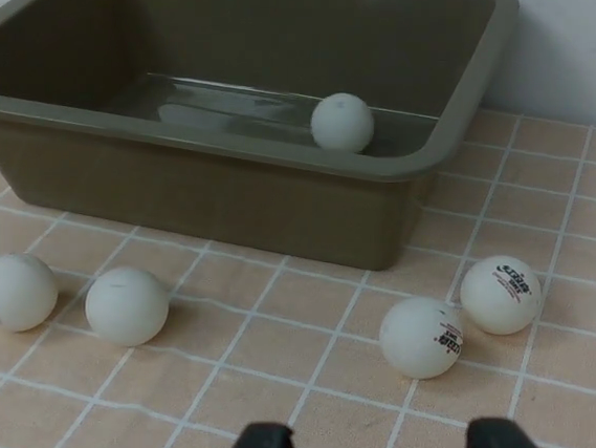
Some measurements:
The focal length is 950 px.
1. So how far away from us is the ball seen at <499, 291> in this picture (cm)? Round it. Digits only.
47
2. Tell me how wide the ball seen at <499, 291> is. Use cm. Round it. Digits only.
4
